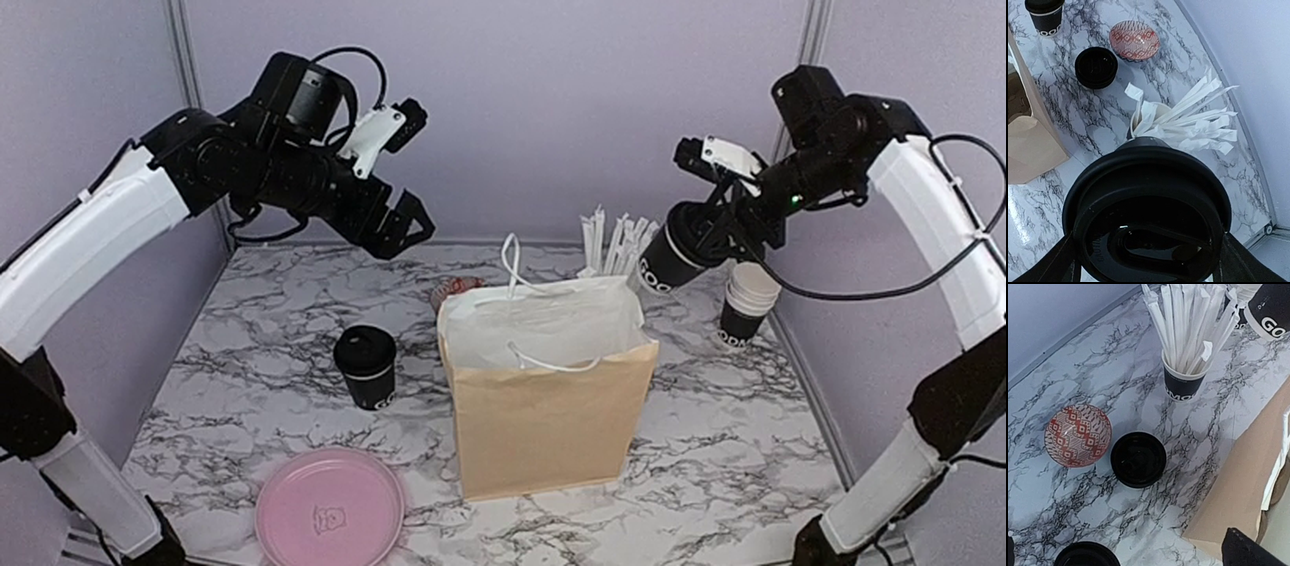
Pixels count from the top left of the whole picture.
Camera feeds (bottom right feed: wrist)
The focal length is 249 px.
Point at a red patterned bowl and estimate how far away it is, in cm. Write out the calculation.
Pixel: (1078, 436)
Edges: (1054, 460), (1102, 411)
Size in the image = sqrt((1102 - 1054)^2 + (460 - 411)^2) = 69 px
Real size ≈ 11.8 cm
Depth = focal length * real size / size in the image = 249 * 11.8 / 69 = 42.6 cm
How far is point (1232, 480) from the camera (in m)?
0.284
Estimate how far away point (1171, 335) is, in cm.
37.5
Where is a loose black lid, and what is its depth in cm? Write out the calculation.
Pixel: (1138, 458)
Edges: (1110, 460), (1166, 460)
Size in the image = 1166 - 1110 = 56 px
Real size ≈ 9.0 cm
Depth = focal length * real size / size in the image = 249 * 9.0 / 56 = 40.0 cm
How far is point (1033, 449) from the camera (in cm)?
47.4
